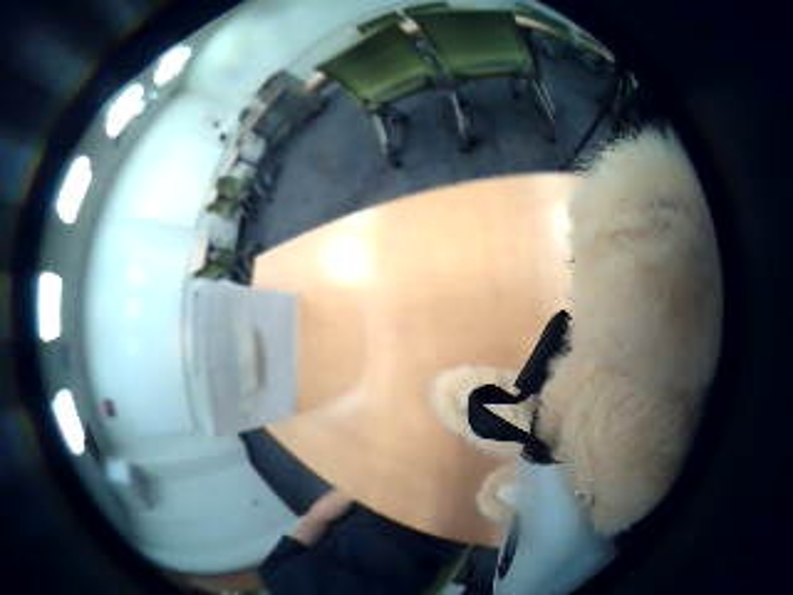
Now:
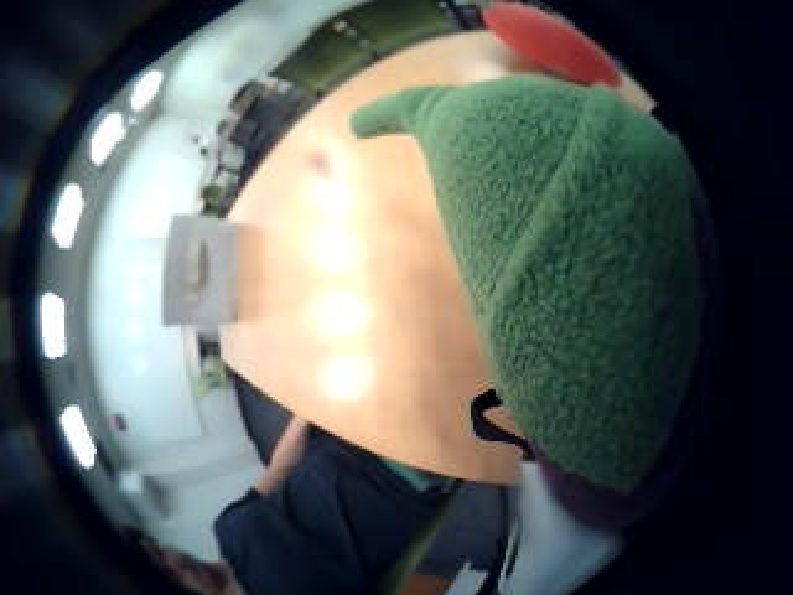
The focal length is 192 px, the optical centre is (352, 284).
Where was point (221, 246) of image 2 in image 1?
[283, 327]
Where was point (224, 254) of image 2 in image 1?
[286, 336]
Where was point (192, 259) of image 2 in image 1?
[249, 351]
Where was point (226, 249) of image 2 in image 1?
[288, 329]
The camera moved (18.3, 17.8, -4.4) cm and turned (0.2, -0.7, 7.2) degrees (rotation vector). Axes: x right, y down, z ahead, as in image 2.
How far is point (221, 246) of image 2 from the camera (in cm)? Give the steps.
Match in image 1: (283, 327)
Lens distortion: too large to triangulate
Estimated depth ≈ 37.2 cm
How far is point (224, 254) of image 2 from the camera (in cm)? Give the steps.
Match in image 1: (286, 336)
Lens distortion: too large to triangulate
Estimated depth ≈ 37.5 cm
